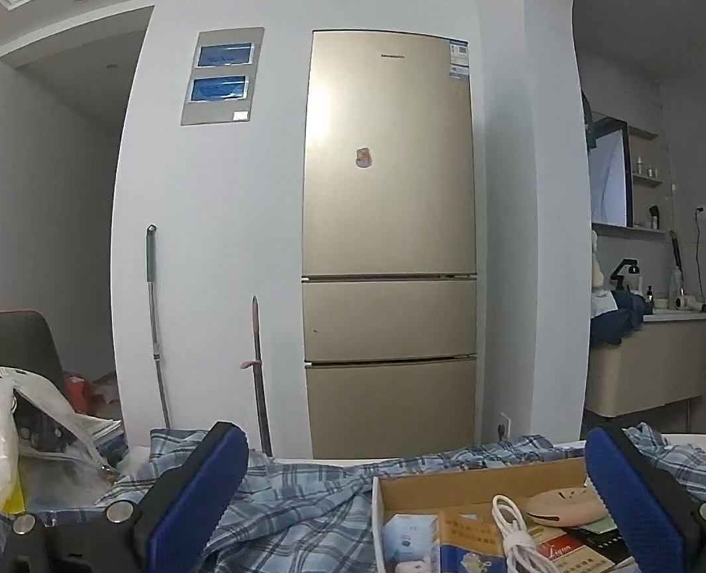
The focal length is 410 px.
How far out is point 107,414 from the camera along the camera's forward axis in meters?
2.46

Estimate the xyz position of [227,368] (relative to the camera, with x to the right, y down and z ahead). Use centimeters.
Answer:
(-54.3, 33.9, 164.6)

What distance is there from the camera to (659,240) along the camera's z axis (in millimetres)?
1768

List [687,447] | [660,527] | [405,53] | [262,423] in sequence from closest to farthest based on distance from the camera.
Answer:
[660,527] → [687,447] → [405,53] → [262,423]

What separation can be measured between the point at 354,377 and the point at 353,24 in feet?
5.22

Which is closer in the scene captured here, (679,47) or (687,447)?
(687,447)

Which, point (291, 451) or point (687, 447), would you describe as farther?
point (291, 451)

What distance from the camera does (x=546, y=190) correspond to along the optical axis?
1286 mm

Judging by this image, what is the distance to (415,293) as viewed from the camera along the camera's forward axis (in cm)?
118.5

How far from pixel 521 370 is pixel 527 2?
59.28 inches

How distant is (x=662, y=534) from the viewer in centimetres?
5.3

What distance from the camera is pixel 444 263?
1189 mm

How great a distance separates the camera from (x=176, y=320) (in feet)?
5.35

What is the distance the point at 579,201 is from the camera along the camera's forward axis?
129.2cm

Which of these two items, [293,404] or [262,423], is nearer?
[262,423]

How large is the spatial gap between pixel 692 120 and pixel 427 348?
6.686 feet

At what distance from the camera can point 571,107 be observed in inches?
50.44

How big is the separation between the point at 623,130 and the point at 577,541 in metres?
2.24

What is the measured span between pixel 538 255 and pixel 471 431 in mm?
642

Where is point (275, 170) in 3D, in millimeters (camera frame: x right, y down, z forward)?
(-337, -487, 1643)

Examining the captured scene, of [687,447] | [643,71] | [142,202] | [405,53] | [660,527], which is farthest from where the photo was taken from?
[643,71]

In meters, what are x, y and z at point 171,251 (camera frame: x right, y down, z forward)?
(-0.790, -0.156, 1.624)

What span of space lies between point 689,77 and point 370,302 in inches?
88.92
